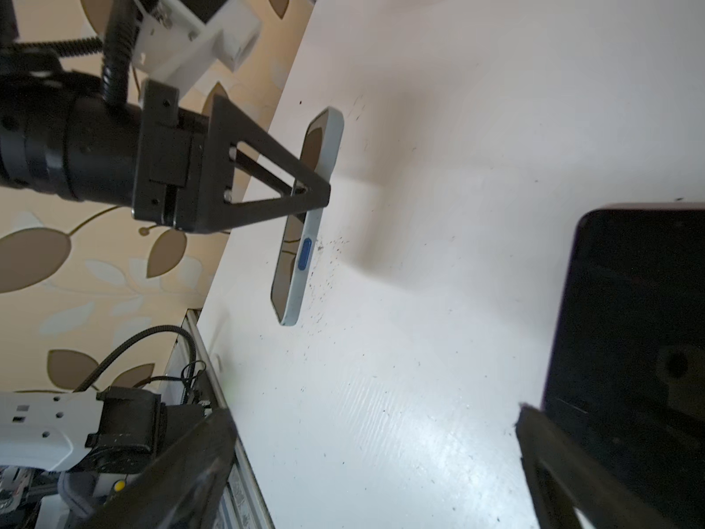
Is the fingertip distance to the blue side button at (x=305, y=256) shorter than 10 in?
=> yes
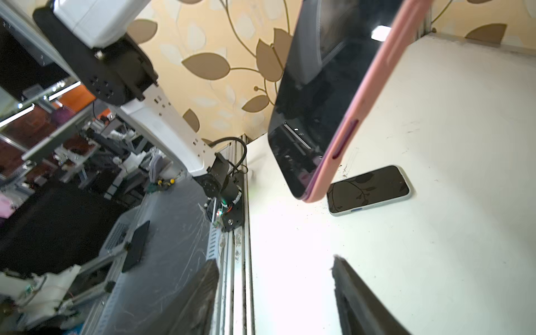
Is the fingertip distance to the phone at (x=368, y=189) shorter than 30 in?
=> yes
